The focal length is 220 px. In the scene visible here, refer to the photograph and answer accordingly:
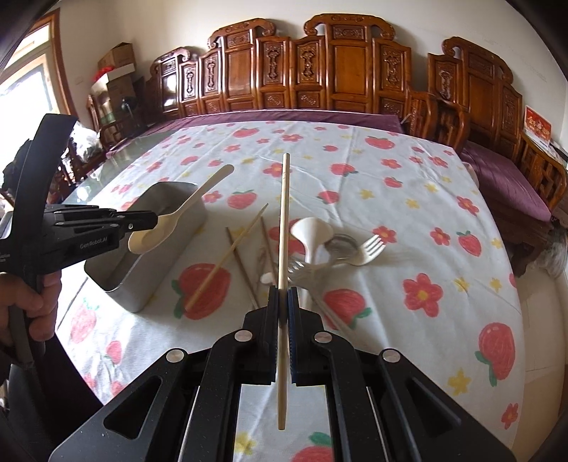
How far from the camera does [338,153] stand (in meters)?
0.442

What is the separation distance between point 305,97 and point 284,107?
0.147 m

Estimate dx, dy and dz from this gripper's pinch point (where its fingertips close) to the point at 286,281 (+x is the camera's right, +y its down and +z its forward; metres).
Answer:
(0.001, -0.011, 0.001)

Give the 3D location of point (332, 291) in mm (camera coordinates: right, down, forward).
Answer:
(54, 56, 230)

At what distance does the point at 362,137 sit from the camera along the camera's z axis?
50.4cm

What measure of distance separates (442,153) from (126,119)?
2131 millimetres

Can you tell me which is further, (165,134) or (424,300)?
(165,134)

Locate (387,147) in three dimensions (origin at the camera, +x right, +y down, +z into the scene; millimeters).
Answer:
(256, -225, 458)

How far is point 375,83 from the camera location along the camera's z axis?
88.6 cm

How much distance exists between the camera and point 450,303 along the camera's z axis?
194 millimetres

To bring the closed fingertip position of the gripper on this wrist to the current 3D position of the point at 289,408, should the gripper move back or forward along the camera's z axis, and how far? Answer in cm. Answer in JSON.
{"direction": "forward", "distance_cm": 2.2}

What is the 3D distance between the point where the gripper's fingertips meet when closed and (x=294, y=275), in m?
0.103

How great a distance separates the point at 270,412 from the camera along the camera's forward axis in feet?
0.494

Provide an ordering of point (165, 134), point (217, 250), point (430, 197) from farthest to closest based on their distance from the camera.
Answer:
point (165, 134) > point (430, 197) > point (217, 250)

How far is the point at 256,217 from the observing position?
320 millimetres

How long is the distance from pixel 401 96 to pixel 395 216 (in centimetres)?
104.8

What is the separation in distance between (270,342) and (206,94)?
170.6 cm

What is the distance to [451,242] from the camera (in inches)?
9.92

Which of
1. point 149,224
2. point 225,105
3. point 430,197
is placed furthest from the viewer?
point 225,105

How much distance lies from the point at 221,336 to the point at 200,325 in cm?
2.9

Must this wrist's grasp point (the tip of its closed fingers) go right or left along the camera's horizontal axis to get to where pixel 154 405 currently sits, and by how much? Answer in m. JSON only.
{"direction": "left", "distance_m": 0.037}

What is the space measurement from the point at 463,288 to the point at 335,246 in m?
0.184

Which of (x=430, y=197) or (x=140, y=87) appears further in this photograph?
(x=140, y=87)

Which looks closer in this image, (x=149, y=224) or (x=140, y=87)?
(x=149, y=224)

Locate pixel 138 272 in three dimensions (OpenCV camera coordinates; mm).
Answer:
(-171, 39, 217)

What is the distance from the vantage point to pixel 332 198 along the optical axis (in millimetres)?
337

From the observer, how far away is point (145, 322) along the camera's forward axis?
0.218m
